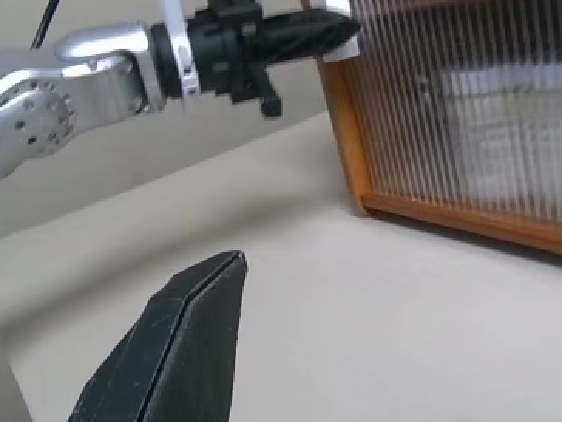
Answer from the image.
Query: Distance of point 10,116 from camera < 74cm? (Y/N)
Result: Y
Query: Find the distance between point 28,407 and the camera. [cm]
Result: 32.2cm
Query: Measured from the camera, is point 426,13 farther than point 125,421? (Y/N)
Result: Y
Query: From this vantage point, how far off is point 436,214? [cm]
Result: 41.8cm
Query: In this picture, how far from the camera is point 227,31? [cm]
Result: 38.2cm
Query: Work out how far point 502,149 is from the camera's viewpoint. [cm]
Result: 35.7cm
